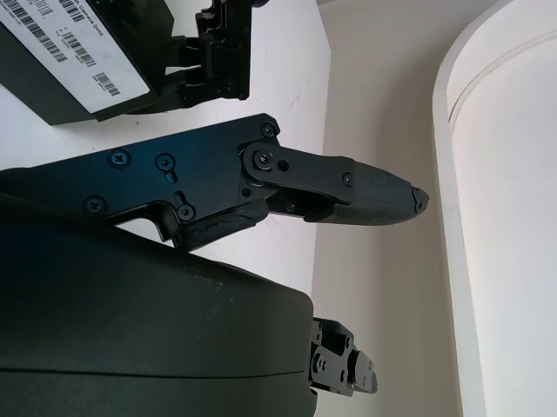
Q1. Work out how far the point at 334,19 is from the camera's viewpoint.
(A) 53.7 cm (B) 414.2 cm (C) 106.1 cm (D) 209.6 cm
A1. (C) 106.1 cm

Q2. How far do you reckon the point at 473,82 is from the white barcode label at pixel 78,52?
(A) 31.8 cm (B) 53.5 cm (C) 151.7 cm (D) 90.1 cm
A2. (D) 90.1 cm

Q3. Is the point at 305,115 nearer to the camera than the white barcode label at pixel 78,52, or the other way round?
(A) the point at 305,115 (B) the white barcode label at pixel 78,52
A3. (B) the white barcode label at pixel 78,52

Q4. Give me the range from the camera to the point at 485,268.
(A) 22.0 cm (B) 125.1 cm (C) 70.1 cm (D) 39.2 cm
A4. (C) 70.1 cm

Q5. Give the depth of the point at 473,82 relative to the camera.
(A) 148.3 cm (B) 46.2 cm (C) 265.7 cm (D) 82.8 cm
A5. (D) 82.8 cm

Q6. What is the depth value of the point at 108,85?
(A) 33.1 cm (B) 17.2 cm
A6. (B) 17.2 cm

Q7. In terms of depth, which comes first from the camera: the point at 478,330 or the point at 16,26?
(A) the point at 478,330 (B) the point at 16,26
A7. (B) the point at 16,26

